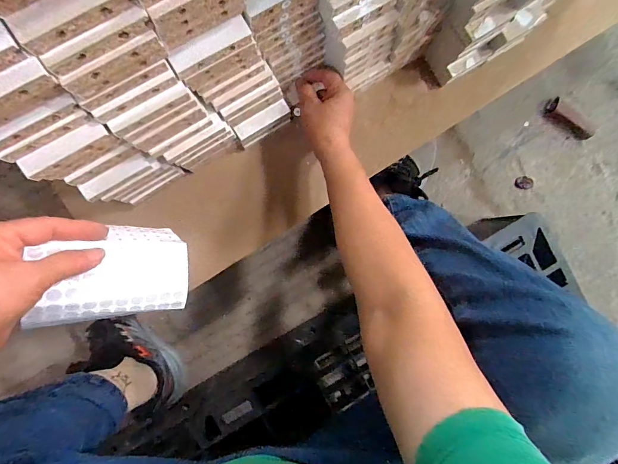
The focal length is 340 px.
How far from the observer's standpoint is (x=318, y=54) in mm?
442

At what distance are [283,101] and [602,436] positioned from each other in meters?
0.446

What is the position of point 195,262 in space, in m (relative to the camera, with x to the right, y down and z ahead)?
(-0.159, 0.043, 0.484)

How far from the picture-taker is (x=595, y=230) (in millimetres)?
727

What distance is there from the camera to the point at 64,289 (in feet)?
0.891

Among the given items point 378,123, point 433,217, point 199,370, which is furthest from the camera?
point 199,370

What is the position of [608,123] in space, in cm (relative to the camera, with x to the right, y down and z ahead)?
(65.4, -23.6, 75.2)

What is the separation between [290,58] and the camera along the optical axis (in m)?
0.409

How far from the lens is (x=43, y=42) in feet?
0.713

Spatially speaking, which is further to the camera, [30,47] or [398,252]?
[398,252]

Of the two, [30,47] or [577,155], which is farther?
[577,155]

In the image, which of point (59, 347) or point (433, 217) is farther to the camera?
point (59, 347)

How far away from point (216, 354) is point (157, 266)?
0.359 metres

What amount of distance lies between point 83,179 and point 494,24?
1.706ft

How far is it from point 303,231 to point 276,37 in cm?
33.8

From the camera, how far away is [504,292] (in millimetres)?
322

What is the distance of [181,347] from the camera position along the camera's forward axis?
60.3 centimetres

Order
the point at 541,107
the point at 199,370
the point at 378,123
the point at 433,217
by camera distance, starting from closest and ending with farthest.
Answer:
the point at 433,217
the point at 378,123
the point at 199,370
the point at 541,107

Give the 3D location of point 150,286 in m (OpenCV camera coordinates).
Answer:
(-0.144, 0.050, 0.314)

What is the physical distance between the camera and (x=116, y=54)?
0.808 ft

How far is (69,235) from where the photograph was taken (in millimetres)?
275

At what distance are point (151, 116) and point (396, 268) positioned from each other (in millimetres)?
267

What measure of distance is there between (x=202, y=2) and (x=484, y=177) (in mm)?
638
